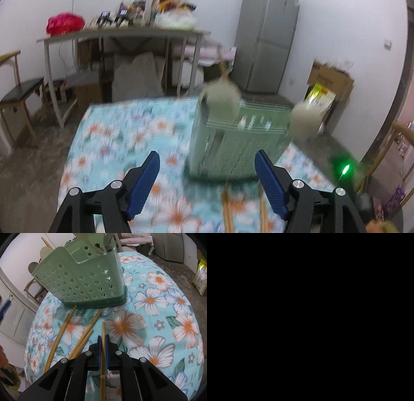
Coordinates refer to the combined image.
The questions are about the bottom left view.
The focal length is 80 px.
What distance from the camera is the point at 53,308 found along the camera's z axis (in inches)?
8.65

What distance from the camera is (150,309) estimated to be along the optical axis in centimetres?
11.8

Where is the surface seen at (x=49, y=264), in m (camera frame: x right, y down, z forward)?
(-0.078, -0.080, 0.077)

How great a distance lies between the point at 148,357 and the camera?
8.6cm

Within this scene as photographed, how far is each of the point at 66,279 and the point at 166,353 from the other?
0.620 feet

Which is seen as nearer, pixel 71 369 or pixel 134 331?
pixel 71 369

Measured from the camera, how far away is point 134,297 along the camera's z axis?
146 millimetres

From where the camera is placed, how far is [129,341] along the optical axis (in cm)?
10.9

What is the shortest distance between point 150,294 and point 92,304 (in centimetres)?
12.0

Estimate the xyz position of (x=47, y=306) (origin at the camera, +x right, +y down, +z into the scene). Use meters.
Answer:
(-0.212, -0.048, 0.252)

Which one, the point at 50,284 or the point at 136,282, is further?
the point at 136,282

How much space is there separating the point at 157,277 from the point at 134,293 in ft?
0.265

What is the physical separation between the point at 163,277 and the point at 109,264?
6.02 inches

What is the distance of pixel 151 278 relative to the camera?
0.144 m

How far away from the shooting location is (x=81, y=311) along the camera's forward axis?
0.173 metres

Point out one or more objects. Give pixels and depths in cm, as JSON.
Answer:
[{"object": "green caddy", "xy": [83, 275], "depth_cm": 10.2}]

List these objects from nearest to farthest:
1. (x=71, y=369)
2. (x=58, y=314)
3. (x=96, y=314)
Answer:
1. (x=71, y=369)
2. (x=96, y=314)
3. (x=58, y=314)

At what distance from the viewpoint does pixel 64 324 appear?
170mm
